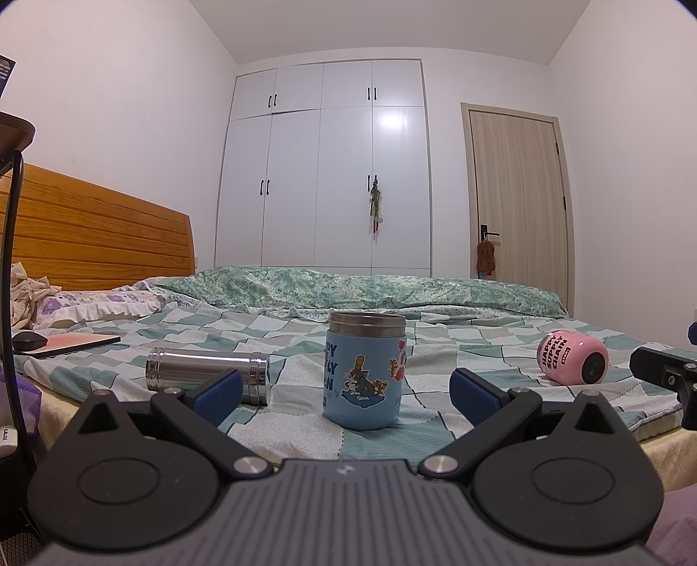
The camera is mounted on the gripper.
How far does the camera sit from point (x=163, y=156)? Approximately 1.81 m.
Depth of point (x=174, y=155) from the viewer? About 1.93 m.
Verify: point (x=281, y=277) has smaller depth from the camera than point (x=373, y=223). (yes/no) Yes.
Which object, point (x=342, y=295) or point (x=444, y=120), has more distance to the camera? Farther: point (x=444, y=120)
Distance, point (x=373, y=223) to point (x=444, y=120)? 1.07 m
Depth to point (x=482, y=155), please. Close to 2.30 m.
